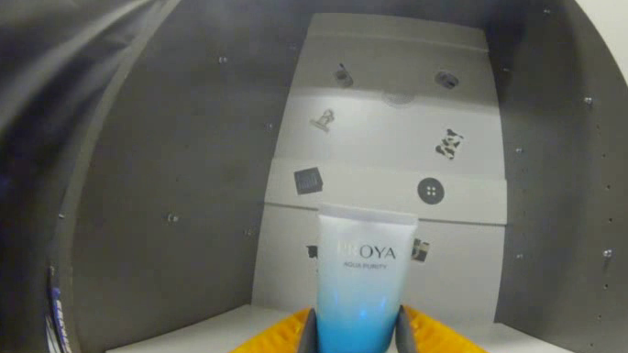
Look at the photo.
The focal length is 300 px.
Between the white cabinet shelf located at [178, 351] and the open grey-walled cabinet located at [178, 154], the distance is seven inches.
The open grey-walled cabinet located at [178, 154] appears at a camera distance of nine inches.
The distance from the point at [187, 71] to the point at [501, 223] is eighteen inches.
